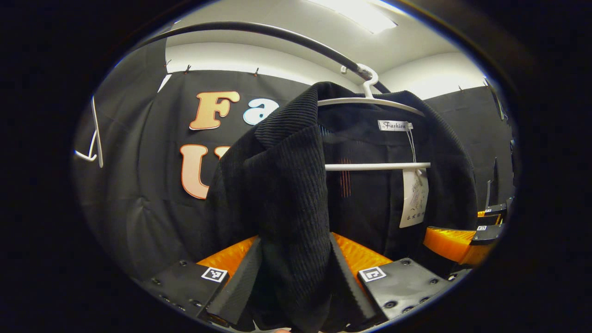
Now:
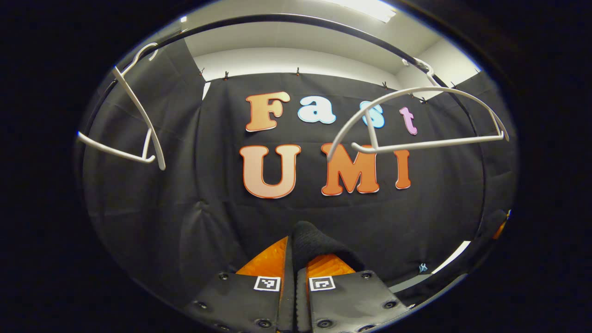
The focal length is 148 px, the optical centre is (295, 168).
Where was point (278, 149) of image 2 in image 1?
[217, 150]
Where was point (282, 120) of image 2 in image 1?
[226, 120]
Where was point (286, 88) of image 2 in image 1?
[238, 88]
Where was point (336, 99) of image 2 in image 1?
[285, 104]
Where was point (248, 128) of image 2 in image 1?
[191, 126]
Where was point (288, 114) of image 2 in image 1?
[233, 115]
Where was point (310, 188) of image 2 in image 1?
hidden
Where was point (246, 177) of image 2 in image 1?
[184, 176]
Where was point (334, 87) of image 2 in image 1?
[287, 91]
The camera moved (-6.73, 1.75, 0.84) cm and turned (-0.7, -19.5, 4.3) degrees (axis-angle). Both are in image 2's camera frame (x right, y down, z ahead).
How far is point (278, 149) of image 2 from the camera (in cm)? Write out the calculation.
Match in image 1: (217, 150)
Lens distortion: too large to triangulate
Estimated depth ≈ 69.6 cm
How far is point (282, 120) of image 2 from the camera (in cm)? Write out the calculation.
Match in image 1: (226, 120)
Lens distortion: too large to triangulate
Estimated depth ≈ 72.4 cm
